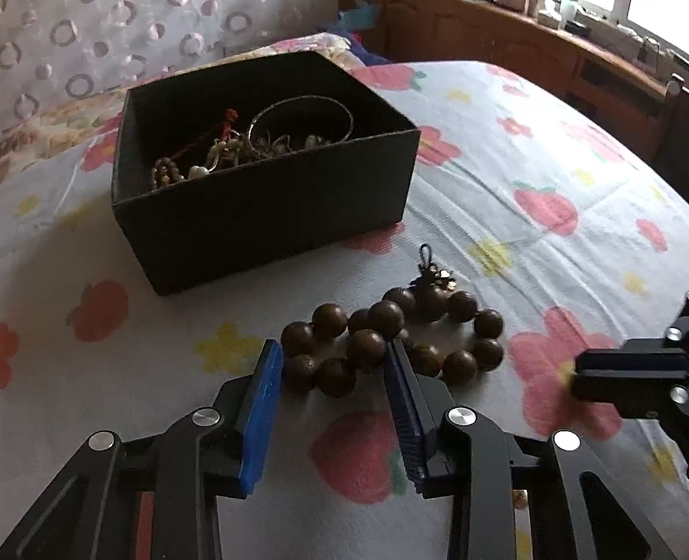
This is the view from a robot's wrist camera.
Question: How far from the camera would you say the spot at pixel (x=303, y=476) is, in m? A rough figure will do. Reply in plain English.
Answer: It's about 0.11m away.

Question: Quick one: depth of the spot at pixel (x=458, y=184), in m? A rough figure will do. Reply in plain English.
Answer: The spot at pixel (x=458, y=184) sits about 0.21m away.

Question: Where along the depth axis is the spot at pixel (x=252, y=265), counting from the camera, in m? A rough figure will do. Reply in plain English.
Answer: Looks like 0.16m.

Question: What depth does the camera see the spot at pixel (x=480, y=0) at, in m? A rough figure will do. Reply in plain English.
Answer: Its depth is about 1.16m.

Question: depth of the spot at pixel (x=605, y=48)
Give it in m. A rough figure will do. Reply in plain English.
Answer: 0.93m from the camera.

